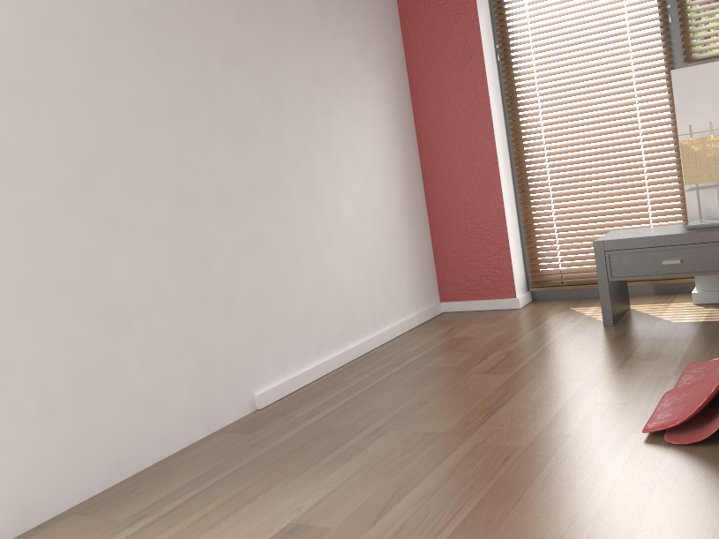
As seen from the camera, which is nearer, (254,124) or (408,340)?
(254,124)

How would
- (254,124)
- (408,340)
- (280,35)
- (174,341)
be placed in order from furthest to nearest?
(408,340) > (280,35) > (254,124) > (174,341)

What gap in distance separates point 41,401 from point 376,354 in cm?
192

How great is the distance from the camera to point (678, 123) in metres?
3.96

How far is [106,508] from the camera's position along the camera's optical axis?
244cm

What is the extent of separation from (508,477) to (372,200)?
2.30 m

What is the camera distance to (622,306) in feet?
13.3

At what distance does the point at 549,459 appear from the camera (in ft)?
7.57

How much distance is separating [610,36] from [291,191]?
2.05 metres

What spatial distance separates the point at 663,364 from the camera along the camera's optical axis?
3078 mm

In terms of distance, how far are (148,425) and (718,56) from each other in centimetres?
337

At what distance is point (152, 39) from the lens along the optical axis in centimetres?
293

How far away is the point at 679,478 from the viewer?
80.7 inches

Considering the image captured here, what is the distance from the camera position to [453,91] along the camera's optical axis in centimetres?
463

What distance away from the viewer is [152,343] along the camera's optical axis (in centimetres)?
283

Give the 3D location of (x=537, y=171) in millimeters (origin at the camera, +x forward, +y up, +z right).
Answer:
(4661, 584, 1062)

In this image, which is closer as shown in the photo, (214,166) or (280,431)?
(280,431)

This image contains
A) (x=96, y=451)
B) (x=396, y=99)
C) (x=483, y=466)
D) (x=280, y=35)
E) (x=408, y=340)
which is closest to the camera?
(x=483, y=466)

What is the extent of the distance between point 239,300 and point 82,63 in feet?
3.70

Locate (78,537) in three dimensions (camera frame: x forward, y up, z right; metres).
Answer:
(2.25, -0.77, -0.80)

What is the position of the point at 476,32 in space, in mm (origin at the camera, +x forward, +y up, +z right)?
(4500, 1374, 679)

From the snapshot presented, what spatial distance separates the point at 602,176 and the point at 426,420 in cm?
226

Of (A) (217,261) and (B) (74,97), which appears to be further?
(A) (217,261)
